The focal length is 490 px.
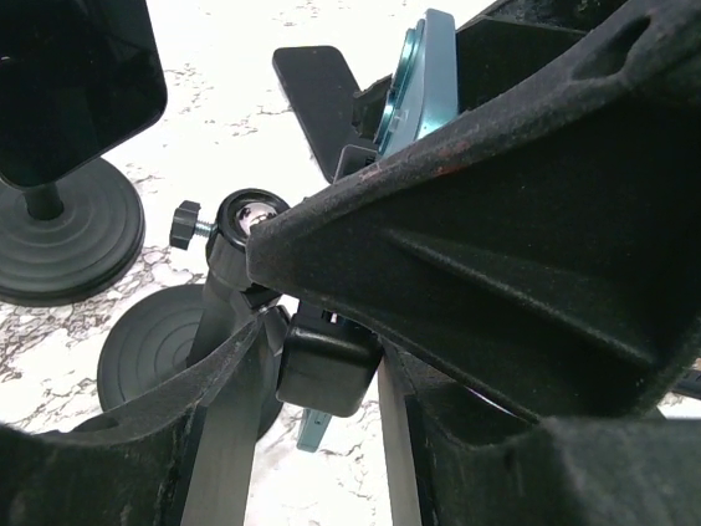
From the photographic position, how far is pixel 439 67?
3.96 inches

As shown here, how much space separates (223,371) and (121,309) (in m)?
0.230

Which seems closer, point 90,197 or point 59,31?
point 59,31

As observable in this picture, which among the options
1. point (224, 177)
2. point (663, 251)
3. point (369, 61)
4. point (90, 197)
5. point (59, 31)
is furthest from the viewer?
point (369, 61)

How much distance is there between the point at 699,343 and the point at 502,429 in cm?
2.8

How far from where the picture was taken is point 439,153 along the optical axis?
72mm

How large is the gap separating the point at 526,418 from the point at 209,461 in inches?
2.23

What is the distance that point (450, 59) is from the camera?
10.4cm

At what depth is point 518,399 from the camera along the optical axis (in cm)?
8.8

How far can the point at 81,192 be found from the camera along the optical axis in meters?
0.308

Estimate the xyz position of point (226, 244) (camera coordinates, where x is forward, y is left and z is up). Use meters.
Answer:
(0.153, 0.039, 0.006)

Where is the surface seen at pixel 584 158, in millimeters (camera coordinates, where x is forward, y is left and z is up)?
(68, -32, 14)

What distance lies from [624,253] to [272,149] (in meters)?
0.352

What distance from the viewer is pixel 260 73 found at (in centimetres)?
43.2

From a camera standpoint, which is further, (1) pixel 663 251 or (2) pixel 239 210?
(2) pixel 239 210

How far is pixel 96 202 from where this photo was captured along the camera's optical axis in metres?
0.310

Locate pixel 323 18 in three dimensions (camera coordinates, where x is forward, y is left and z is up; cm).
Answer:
(49.8, 2.8, 24.9)

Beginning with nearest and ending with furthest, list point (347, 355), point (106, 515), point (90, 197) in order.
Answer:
1. point (106, 515)
2. point (347, 355)
3. point (90, 197)

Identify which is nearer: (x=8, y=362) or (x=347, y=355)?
(x=347, y=355)

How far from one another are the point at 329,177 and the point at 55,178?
24.7cm

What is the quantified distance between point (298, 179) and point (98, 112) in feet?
0.740

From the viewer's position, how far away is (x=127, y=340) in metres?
0.284

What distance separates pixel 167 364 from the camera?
11.00 inches
